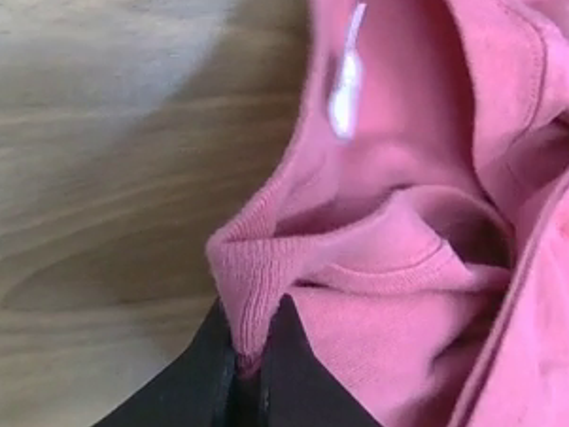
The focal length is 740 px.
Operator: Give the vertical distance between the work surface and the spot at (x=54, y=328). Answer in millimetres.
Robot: 0 mm
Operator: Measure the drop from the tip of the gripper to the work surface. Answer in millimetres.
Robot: 75 mm
